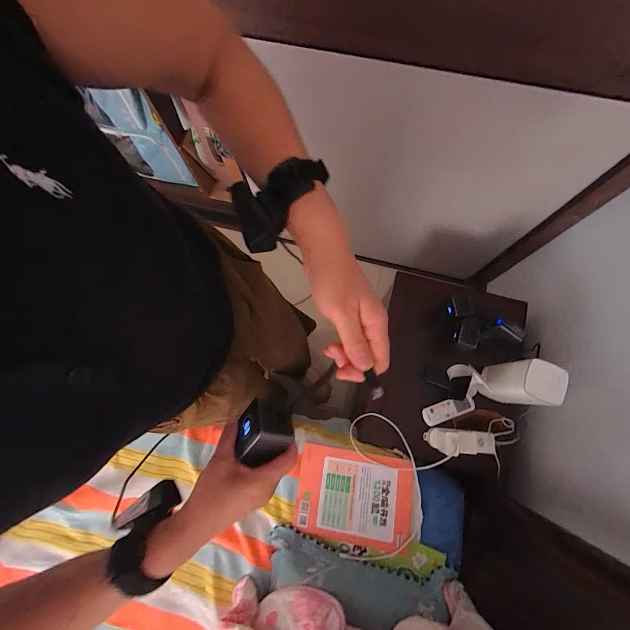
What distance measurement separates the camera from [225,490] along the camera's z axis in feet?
1.06

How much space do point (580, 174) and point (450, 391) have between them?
0.63 metres

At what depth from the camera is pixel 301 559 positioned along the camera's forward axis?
0.70m

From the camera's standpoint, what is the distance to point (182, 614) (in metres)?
0.73

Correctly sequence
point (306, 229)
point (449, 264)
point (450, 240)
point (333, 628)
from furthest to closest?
1. point (449, 264)
2. point (450, 240)
3. point (333, 628)
4. point (306, 229)

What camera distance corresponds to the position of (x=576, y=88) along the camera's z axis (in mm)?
565

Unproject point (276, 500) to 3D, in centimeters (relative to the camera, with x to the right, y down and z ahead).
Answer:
(-10.0, 48.2, 77.6)

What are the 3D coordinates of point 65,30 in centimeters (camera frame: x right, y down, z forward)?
(-13.6, -15.5, 16.3)

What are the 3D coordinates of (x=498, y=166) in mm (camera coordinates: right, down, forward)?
(480, -388, 780)

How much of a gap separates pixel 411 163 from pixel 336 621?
3.591 feet

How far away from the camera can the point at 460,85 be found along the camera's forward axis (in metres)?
0.60

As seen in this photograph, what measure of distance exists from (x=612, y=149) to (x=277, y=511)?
3.775 feet

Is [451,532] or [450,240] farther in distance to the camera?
[450,240]

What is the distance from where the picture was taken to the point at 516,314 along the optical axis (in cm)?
89.1

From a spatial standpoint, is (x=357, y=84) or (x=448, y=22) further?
(x=357, y=84)

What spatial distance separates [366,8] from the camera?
0.53m

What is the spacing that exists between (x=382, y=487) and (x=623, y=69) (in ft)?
3.15

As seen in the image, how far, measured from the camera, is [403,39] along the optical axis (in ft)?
1.85

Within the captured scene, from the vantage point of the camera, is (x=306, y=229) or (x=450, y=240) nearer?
(x=306, y=229)

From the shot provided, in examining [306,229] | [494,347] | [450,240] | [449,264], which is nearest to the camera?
[306,229]

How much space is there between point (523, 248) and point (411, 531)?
0.97m

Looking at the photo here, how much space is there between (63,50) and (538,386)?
851mm

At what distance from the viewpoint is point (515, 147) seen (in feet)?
2.33
